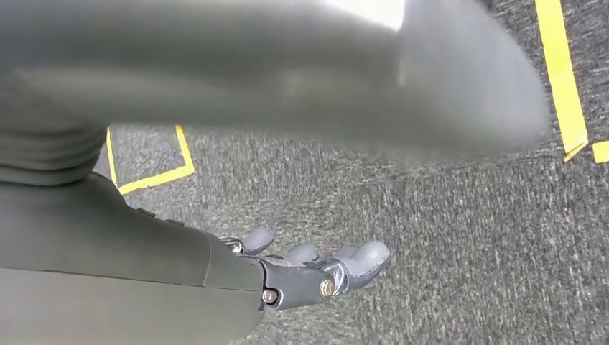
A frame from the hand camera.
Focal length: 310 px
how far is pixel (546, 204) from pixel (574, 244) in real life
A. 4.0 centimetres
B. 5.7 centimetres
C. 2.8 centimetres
A
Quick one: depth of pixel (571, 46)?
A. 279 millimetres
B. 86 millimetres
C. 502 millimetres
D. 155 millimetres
A
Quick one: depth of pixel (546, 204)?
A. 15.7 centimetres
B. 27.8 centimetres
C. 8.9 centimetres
B
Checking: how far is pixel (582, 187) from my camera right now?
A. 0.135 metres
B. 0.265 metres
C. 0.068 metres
B
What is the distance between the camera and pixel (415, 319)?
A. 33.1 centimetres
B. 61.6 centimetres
A
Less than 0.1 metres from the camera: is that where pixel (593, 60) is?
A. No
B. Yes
A
